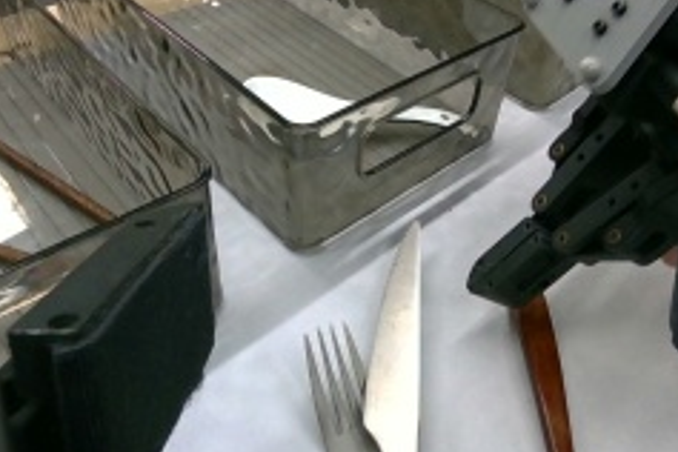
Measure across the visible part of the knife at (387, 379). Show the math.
Real size ≈ 2.0 cm
Endpoints: (367, 379), (419, 379)
Size in pixels = 419 - 367 = 52 px
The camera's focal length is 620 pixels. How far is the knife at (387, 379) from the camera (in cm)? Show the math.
Distance = focal length × real size / size in pixels = 620 × 2.0 / 52 = 23.8 cm
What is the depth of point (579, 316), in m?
0.285
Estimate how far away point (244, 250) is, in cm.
29.5
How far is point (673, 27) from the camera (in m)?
0.178
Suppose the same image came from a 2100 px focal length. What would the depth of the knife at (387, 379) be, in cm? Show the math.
Distance = focal length × real size / size in pixels = 2100 × 2.0 / 52 = 80.8 cm
